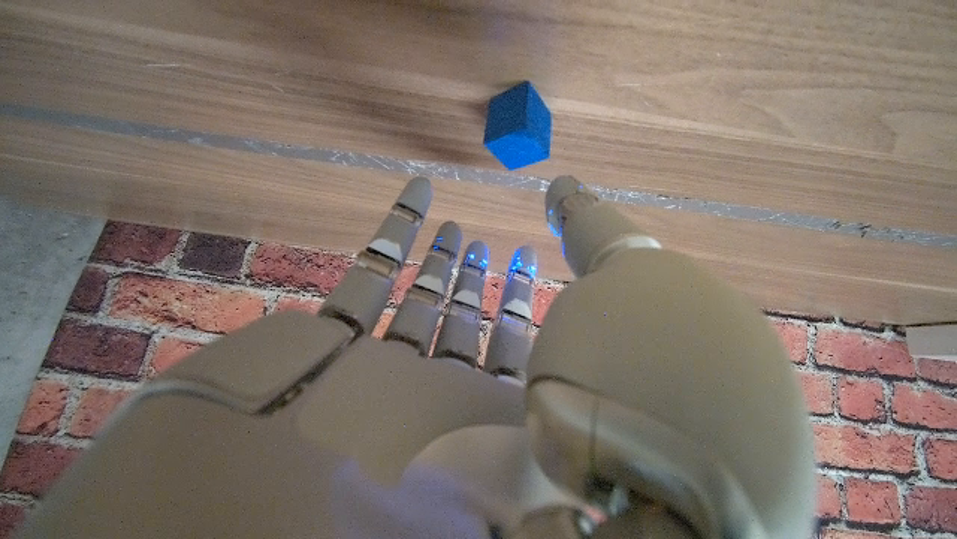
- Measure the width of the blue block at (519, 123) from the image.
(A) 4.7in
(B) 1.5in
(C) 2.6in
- B
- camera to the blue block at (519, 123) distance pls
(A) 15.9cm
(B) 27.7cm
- A
